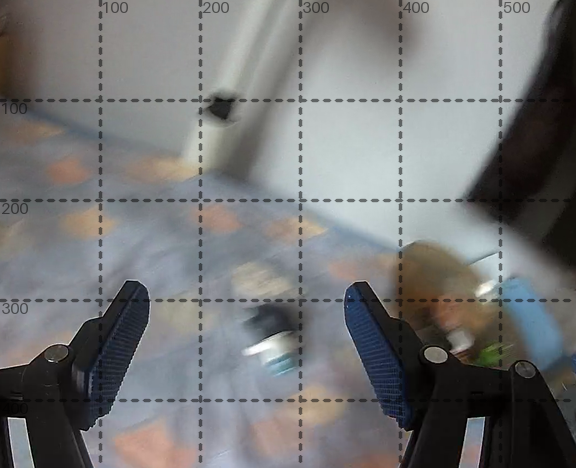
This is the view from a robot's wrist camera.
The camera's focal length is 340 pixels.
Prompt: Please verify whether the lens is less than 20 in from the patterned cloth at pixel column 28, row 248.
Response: Yes.

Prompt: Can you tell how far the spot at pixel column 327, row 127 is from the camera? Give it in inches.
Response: 17.8 in from the camera.

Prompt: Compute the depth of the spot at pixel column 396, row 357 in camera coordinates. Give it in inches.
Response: Looks like 3.2 in.

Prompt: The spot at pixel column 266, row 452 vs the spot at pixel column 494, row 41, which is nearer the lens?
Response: That's the spot at pixel column 266, row 452.

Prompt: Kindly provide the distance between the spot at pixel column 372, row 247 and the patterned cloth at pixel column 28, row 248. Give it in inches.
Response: I'd say 18.1 in.

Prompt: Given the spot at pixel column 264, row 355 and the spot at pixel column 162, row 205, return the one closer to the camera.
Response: The spot at pixel column 264, row 355 is in front.

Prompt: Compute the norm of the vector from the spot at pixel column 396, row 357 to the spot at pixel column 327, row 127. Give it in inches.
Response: Straight line: 16.2 in.

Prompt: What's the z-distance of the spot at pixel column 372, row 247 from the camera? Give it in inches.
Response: Roughly 20.4 in.

